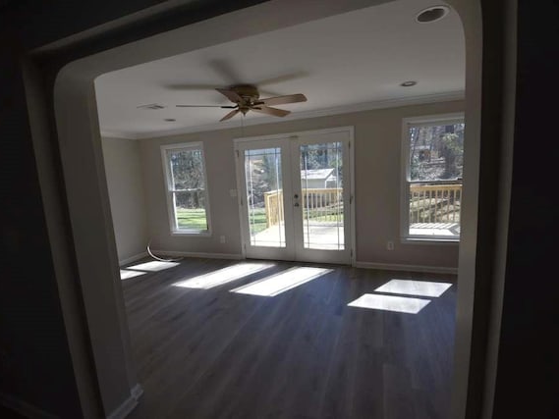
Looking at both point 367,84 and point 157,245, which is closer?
point 367,84

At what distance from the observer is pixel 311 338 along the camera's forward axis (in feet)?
7.70

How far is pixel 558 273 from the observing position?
0.68 metres

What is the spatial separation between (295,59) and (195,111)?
188cm

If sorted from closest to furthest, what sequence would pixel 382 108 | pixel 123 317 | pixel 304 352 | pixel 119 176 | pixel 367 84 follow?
1. pixel 123 317
2. pixel 304 352
3. pixel 367 84
4. pixel 382 108
5. pixel 119 176

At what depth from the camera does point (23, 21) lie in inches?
45.8

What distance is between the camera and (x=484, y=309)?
2.73 ft

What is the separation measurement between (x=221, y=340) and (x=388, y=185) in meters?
2.91

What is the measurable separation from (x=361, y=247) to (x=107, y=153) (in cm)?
450

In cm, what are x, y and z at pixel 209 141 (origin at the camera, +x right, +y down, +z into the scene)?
(-122, -119, 454)

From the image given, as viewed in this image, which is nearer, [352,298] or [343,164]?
[352,298]

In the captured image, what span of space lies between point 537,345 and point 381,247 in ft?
10.7

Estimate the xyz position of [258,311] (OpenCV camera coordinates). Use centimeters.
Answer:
(-23, 112, 284)

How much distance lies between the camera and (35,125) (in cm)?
123

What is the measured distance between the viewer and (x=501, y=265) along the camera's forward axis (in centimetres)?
75

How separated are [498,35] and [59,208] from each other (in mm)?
1905

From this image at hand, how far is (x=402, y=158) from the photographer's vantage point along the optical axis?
11.8 feet

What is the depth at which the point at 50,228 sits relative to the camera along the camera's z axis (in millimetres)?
1295

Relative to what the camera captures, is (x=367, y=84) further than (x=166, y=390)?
Yes

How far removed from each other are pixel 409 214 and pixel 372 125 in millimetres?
1372

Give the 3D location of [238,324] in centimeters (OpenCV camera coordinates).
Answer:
(-42, 116, 261)

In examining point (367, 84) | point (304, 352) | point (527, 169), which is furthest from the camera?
point (367, 84)

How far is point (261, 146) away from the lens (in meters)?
4.23
